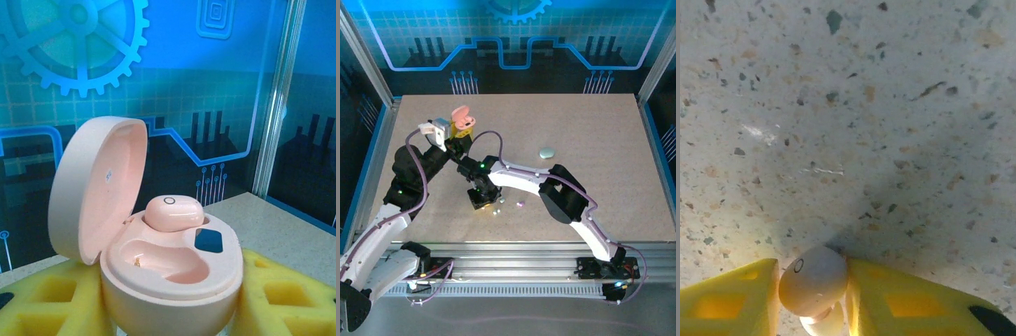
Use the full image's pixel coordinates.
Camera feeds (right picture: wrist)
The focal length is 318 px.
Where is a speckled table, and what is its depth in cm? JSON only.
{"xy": [791, 81], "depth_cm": 7.3}
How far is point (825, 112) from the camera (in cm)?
7.4
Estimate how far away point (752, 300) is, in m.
0.07
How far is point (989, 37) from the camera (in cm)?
6.0
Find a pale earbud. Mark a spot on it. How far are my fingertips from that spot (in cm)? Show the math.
Where the fingertips would meet: pixel (812, 274), depth ~ 9.3 cm
Pale earbud: pixel (810, 277), depth ~ 8.1 cm
Ahead = object depth - fingertip depth = 8.1 - 9.3 = -1.2 cm
Right of the fingertips ~ -0.1 cm
Down from the fingertips ~ -0.4 cm
Straight-line distance = sqrt(ahead**2 + right**2 + down**2) = sqrt((-1.2)**2 + (-0.1)**2 + (-0.4)**2) = 1.3 cm
